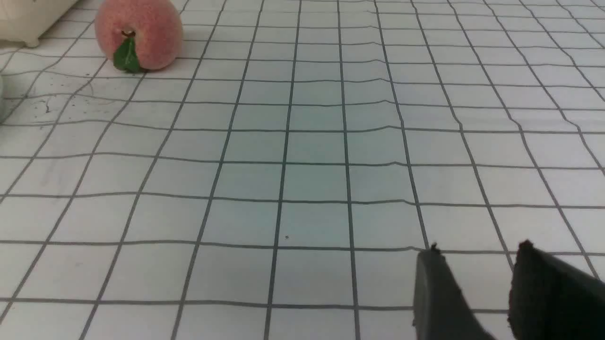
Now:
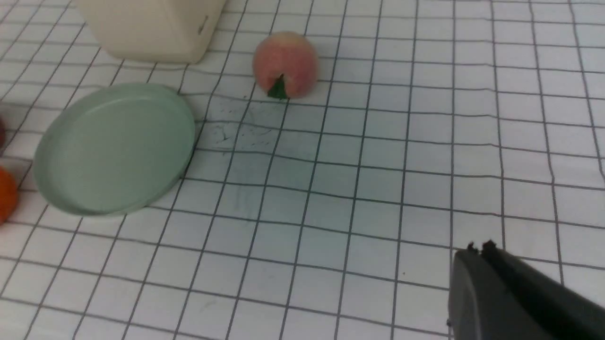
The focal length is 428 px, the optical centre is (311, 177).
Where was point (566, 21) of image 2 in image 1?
[449, 13]
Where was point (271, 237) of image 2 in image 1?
[89, 212]
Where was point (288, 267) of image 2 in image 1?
[109, 247]
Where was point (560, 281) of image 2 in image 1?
[494, 227]
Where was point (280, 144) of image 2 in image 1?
[125, 113]
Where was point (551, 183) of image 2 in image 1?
[459, 130]
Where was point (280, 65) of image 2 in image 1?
[127, 13]
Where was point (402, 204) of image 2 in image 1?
[285, 163]
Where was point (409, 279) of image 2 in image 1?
[294, 243]
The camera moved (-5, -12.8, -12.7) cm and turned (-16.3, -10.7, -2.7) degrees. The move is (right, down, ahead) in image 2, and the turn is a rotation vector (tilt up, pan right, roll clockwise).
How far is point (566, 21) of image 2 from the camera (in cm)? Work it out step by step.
In image 1: (449, 13)
Lens distortion: small
Corrected for the turn = (449, 13) rotated by (16.3, 10.7, 2.7) degrees = (594, -164)
Disparity in y = -164 - 21 = -185 px
Pixels from centre = -164 - 177 = -341 px
Depth = (focal length × move down - pixels from centre × move ahead) / disparity = (428 × (-12.8) - (-341) × (-12.7)) / (-185) = (-5478.4 - 4330.7) / (-185) = -9809.1 / (-185) = 53.0 cm
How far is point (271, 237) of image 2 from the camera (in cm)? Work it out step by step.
In image 1: (89, 212)
Lens distortion: small
Corrected for the turn = (89, 212) rotated by (16.3, 10.7, 2.7) degrees = (181, 82)
Disparity in y = 82 - 237 = -155 px
Pixels from centre = 82 - 177 = -95 px
Depth = (focal length × move down - pixels from centre × move ahead) / disparity = (428 × (-12.8) - (-95) × (-12.7)) / (-155) = (-5478.4 - 1206.5) / (-155) = -6684.9 / (-155) = 43.1 cm
